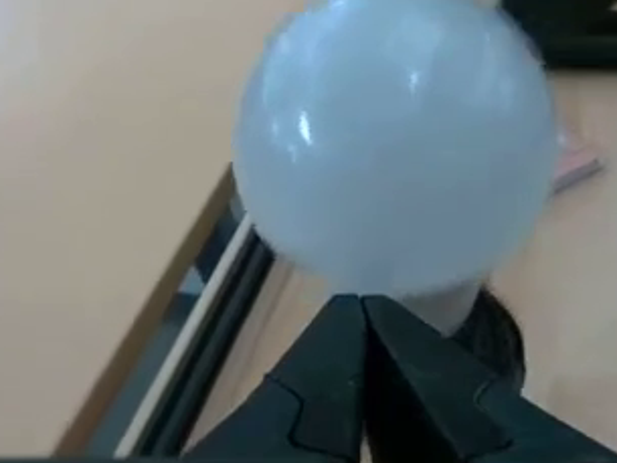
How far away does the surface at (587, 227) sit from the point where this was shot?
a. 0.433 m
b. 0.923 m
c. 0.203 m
a
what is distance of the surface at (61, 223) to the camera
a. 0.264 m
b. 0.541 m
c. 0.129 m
b
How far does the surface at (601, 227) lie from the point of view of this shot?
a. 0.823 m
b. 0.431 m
b
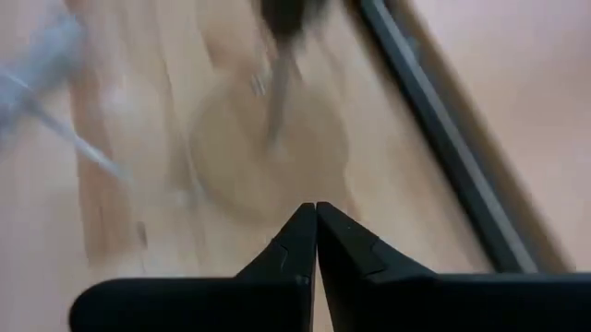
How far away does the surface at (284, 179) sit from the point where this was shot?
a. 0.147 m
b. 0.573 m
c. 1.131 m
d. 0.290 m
d
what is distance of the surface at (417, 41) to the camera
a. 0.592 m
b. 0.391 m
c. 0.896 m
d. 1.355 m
b
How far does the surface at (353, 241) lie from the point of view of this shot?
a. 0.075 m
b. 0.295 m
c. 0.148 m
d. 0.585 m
a
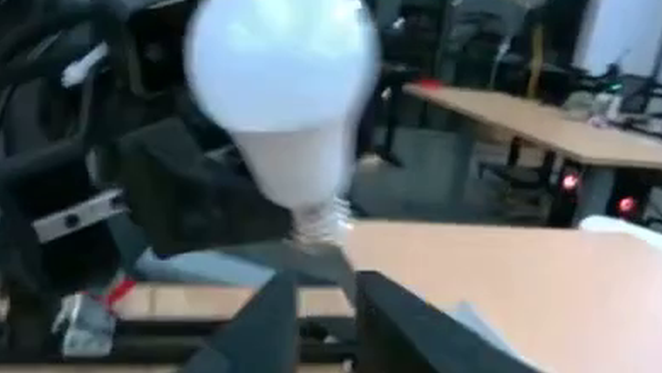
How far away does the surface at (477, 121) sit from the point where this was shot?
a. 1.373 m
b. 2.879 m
b
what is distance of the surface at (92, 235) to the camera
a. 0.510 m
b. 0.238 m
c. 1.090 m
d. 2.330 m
b
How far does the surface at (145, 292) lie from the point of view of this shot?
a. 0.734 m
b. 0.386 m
a
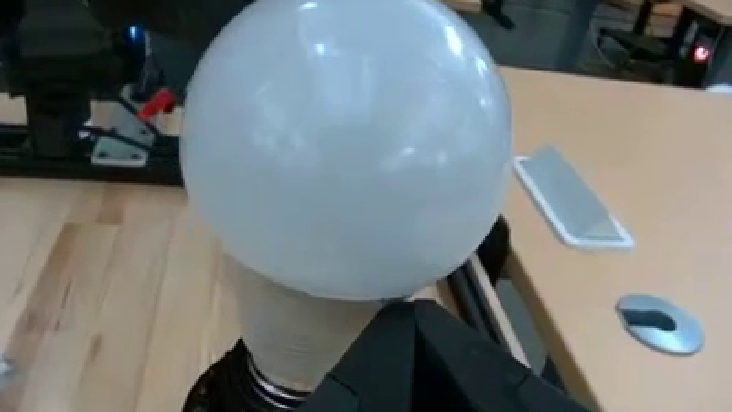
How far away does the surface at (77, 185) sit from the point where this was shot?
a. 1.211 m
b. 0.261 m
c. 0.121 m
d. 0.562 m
d
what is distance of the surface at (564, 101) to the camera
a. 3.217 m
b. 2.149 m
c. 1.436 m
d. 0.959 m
d
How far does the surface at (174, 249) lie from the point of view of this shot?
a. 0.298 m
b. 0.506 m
b
